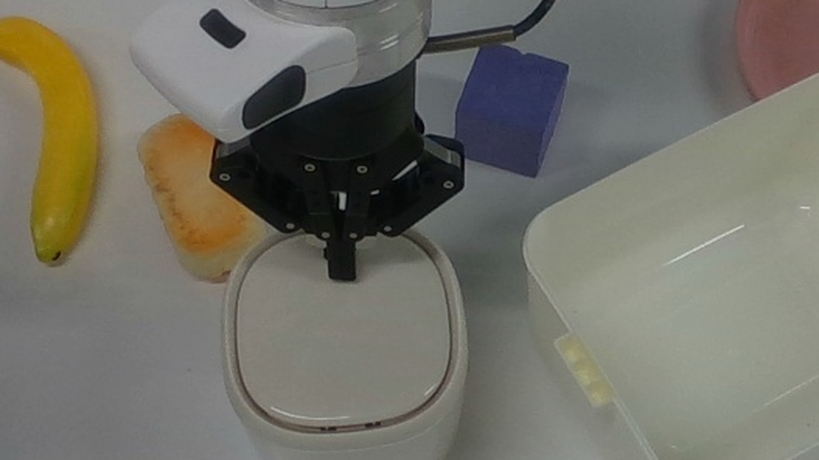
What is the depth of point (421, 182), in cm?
68.9
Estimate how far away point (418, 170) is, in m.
0.691
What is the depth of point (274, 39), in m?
0.558
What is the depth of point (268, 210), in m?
0.704
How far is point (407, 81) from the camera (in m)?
0.626
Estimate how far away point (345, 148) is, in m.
0.631
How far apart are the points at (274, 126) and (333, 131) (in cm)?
3.1
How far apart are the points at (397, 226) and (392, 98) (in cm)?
10.7
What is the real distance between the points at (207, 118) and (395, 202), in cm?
18.2
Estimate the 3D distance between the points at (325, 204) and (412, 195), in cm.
4.4
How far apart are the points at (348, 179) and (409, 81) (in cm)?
7.9
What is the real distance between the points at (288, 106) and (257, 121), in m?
0.015
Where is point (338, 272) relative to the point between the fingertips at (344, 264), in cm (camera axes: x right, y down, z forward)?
-0.2, 0.4, -1.3
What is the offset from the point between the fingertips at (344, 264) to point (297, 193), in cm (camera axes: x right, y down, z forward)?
-2.0, -3.8, -4.1
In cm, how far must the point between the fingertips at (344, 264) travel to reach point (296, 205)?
6.0
